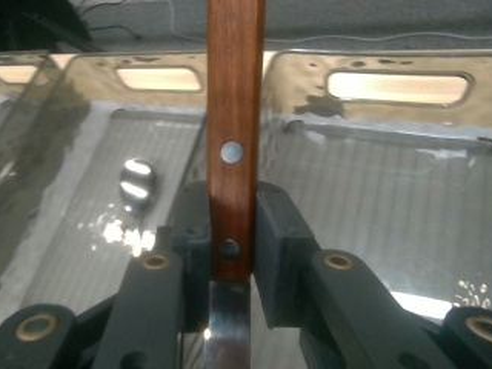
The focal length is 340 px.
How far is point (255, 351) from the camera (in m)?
0.216
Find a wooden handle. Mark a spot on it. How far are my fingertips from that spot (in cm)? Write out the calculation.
Where the fingertips would meet: pixel (225, 204), depth ≈ 11.2 cm
Wooden handle: pixel (237, 17), depth ≈ 7.5 cm
Forward = object depth - fingertip depth = 7.5 - 11.2 = -3.7 cm
Right of the fingertips ≈ 0.0 cm
Down from the fingertips ≈ -4.4 cm
Straight-line distance = sqrt(forward^2 + right^2 + down^2) = sqrt((-3.7)^2 + 0.0^2 + (-4.4)^2) = 5.7 cm
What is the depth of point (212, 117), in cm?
8.0
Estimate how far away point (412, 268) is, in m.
0.215
